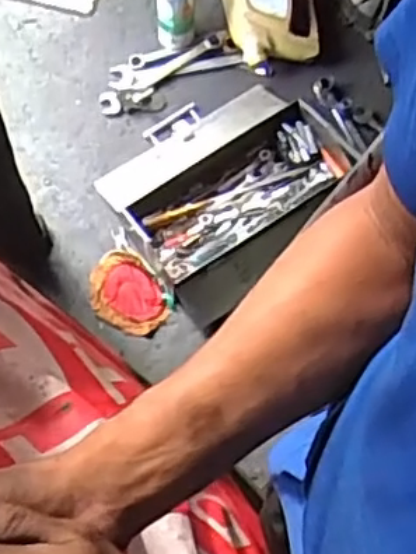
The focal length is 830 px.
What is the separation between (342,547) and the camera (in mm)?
454

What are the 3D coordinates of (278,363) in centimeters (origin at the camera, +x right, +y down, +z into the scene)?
(4.0, 5.0, 48.3)

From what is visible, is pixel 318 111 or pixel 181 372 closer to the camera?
pixel 181 372

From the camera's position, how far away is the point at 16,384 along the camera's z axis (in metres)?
0.644

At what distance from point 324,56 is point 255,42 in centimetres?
19.9

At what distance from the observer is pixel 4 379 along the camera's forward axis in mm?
644

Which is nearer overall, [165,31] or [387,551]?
[387,551]

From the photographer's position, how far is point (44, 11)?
2042 mm

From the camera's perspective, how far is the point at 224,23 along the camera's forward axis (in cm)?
203.9

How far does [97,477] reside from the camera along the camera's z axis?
451mm

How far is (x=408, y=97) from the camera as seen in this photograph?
40.9cm

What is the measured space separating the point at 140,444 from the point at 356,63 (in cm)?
171.7

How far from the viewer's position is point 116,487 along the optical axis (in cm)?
45.3

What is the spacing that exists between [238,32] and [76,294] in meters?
0.714

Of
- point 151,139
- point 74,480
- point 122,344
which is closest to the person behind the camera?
point 74,480

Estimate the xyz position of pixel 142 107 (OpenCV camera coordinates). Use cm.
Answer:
(-15.7, -40.1, 196.6)

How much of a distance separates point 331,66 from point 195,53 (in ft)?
1.055

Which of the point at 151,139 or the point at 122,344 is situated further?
the point at 151,139

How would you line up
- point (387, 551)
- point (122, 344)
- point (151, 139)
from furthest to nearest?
point (151, 139)
point (122, 344)
point (387, 551)

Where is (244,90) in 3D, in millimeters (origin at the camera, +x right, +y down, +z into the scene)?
(83, -437, 1970)

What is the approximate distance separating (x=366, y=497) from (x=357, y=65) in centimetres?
173.7

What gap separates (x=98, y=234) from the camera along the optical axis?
186.0 cm

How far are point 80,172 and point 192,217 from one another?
29.6 centimetres
